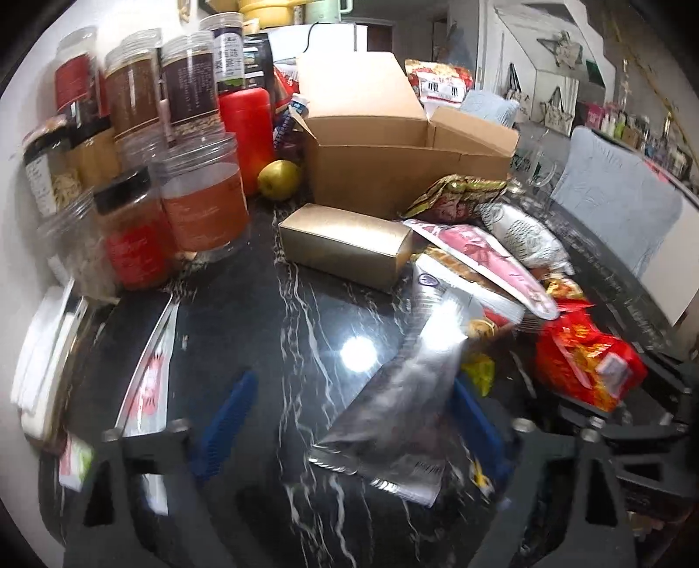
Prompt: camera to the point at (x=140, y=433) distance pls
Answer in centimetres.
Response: The camera is 11cm from the point at (x=140, y=433).

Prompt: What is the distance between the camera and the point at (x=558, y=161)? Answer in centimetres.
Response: The depth is 145cm.

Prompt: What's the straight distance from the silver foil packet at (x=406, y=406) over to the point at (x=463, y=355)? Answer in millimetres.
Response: That's roughly 32mm.

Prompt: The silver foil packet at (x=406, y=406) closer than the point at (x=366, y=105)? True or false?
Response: true

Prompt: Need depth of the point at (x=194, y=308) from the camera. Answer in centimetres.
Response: That's 19cm.

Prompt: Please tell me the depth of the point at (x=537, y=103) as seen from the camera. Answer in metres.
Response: 1.45m.

